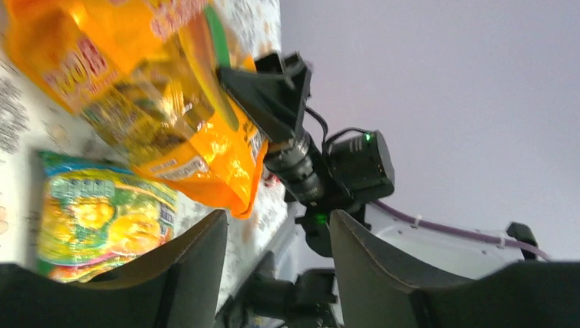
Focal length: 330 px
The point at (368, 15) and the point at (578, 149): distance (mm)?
483

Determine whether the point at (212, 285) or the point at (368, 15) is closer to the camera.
point at (212, 285)

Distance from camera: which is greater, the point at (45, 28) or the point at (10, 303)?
point at (45, 28)

